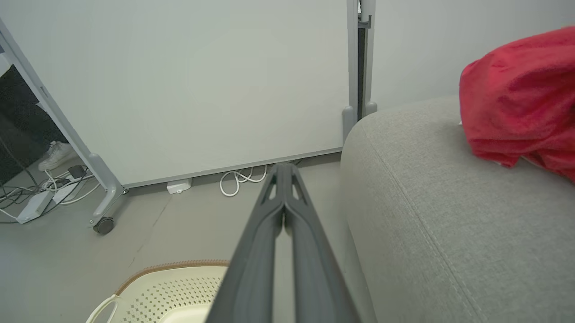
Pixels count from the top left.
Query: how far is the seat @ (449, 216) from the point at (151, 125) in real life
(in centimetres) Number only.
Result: 85.5
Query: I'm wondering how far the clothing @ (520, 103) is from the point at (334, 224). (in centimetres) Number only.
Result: 53.1
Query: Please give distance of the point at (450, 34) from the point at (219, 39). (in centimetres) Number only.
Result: 68.0
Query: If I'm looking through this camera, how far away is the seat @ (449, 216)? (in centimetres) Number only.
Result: 22.2
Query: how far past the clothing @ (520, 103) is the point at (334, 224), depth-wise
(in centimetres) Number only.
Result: 46.4
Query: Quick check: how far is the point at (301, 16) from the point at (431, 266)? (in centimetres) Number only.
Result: 64.0
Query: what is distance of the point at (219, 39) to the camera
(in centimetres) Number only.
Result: 61.9
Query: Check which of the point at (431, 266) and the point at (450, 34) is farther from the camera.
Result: point at (450, 34)
